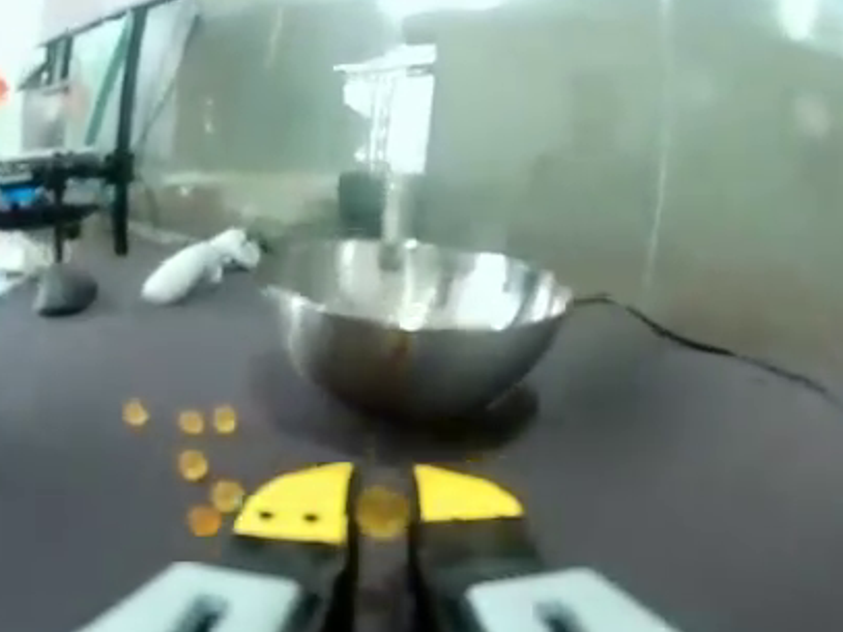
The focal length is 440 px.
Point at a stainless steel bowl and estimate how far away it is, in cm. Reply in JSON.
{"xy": [415, 330], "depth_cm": 18.1}
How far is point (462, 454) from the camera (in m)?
0.230
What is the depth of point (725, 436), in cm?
23.2
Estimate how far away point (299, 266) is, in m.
0.312
